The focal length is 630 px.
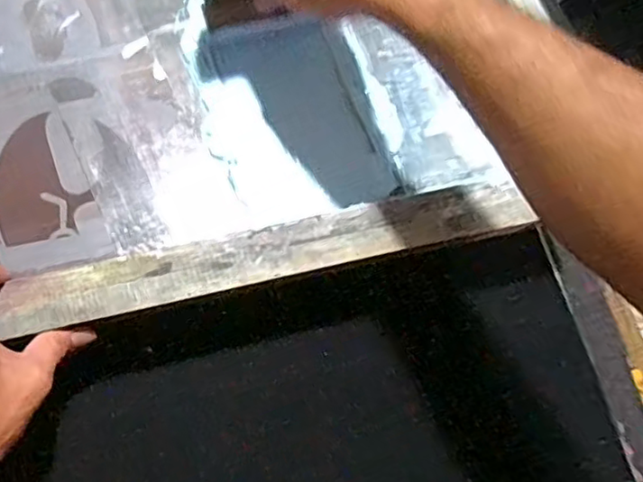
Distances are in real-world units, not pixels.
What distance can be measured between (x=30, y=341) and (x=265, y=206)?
0.195m

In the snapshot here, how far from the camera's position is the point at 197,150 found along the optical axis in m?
0.478

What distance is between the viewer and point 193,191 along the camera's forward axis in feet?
1.536

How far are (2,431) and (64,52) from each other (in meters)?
0.300

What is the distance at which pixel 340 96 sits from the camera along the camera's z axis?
0.524 m

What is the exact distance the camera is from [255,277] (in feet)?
1.408

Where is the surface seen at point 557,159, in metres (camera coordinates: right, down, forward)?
(0.107, -0.041, 0.330)

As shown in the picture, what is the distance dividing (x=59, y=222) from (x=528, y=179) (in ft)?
1.018

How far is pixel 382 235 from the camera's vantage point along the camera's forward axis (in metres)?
0.459

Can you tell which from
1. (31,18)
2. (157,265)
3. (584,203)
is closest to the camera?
(584,203)

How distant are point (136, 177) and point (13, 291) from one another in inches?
5.05

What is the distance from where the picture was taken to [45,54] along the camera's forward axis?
46.8 centimetres

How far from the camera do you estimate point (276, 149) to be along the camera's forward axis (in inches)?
19.59

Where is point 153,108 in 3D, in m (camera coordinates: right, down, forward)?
(-0.136, -0.107, 0.479)

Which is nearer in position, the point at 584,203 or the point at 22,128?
the point at 584,203

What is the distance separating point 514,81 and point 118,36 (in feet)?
1.043

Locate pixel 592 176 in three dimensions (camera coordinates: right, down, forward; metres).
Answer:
(0.118, -0.032, 0.320)

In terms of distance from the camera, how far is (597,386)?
555 mm

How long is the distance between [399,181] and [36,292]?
0.933 feet

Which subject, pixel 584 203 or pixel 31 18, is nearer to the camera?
pixel 584 203

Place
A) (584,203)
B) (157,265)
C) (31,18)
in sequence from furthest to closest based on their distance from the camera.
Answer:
(31,18) > (157,265) > (584,203)

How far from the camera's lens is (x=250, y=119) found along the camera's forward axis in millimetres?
498
